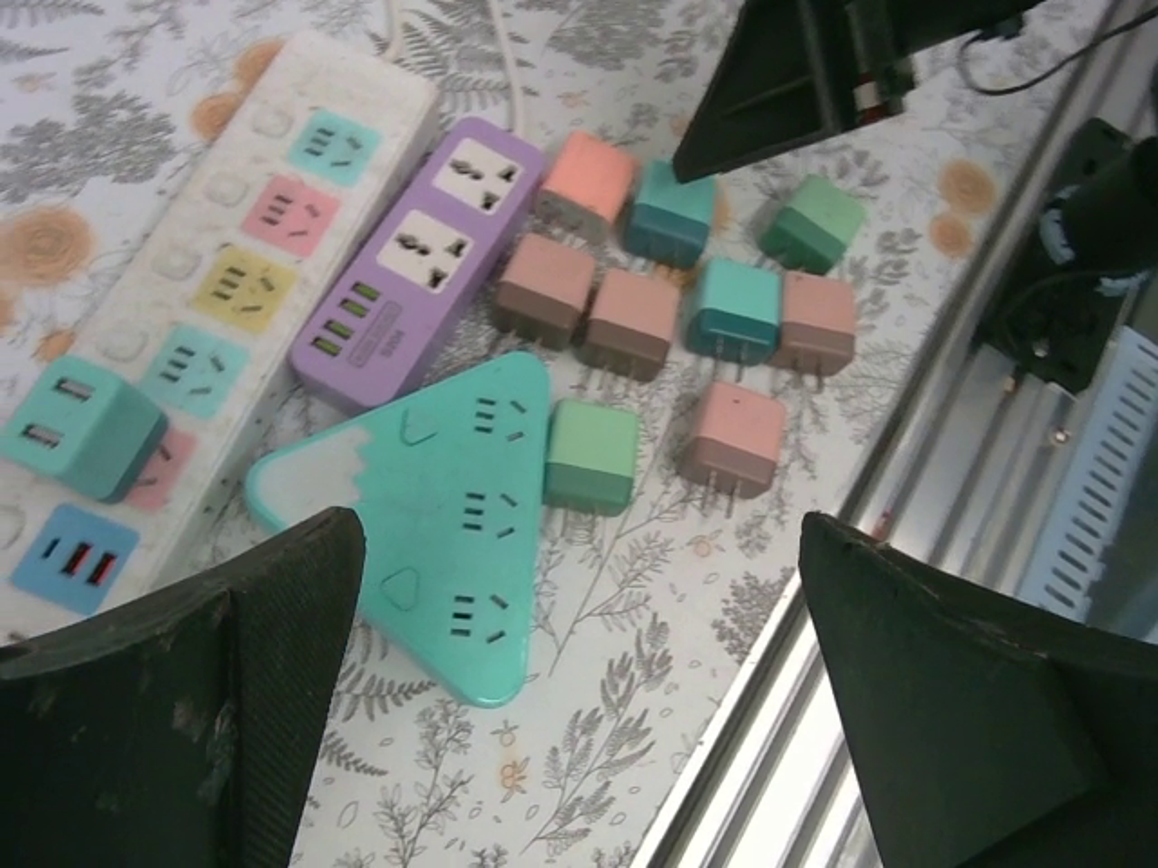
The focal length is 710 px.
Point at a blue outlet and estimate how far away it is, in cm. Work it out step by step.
Location: (75, 561)
Edges: (37, 537), (114, 581)
Span in the image = √((114 - 37)² + (581 - 537)²) = 89 px
Physical span ≈ 3.4 cm
Distance = focal length · physical span / span in the image = 710 · 3.4 / 89 = 27.1 cm
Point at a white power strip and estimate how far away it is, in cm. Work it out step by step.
Location: (203, 317)
Edges: (106, 300), (281, 399)
Span in the image = √((281 - 106)² + (399 - 300)²) = 201 px
Physical span ≈ 8.1 cm
Distance = focal length · physical span / span in the image = 710 · 8.1 / 201 = 28.6 cm
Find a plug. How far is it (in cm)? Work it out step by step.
Location: (85, 429)
Edges: (54, 480), (117, 376)
Span in the image = √((117 - 54)² + (480 - 376)²) = 122 px
Physical span ≈ 3.9 cm
Distance = focal length · physical span / span in the image = 710 · 3.9 / 122 = 22.7 cm
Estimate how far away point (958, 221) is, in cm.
42.8
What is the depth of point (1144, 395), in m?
0.41
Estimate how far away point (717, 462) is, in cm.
32.8
